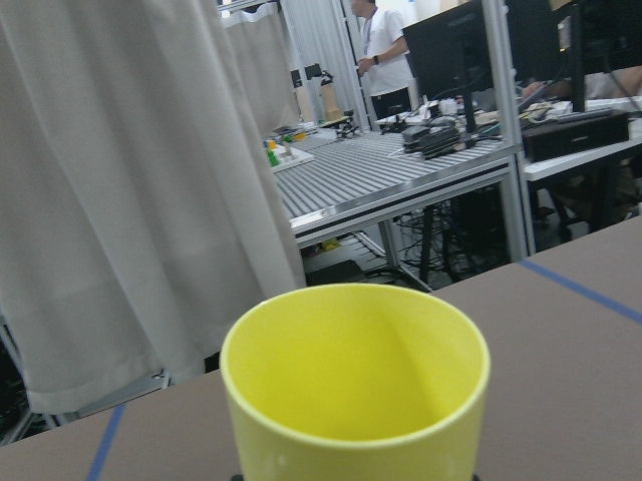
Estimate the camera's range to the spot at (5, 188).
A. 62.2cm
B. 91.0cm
B
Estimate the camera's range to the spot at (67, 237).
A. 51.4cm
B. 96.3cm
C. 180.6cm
B
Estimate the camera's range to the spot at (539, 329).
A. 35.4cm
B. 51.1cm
A
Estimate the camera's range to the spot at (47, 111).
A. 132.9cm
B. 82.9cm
B
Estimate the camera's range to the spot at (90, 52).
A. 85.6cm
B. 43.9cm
A
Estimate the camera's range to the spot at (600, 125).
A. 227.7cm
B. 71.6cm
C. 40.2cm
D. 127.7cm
D
